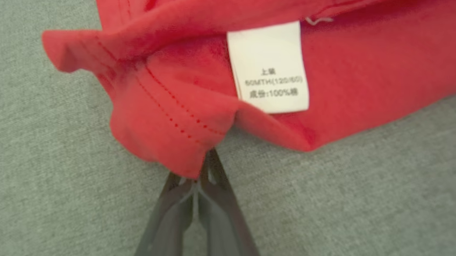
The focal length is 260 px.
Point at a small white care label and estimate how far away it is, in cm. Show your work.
Location: (268, 67)
Opposite edges: (263, 28), (274, 113)
Apparent size = √((274 − 263)² + (113 − 28)²) = 86 px
True size ≈ 3.2 cm
Distance from the camera = focal length × true size ÷ apparent size = 260 × 3.2 ÷ 86 = 9.7 cm
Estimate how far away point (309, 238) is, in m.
0.086
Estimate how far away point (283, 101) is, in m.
0.094
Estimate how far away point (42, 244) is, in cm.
9.8
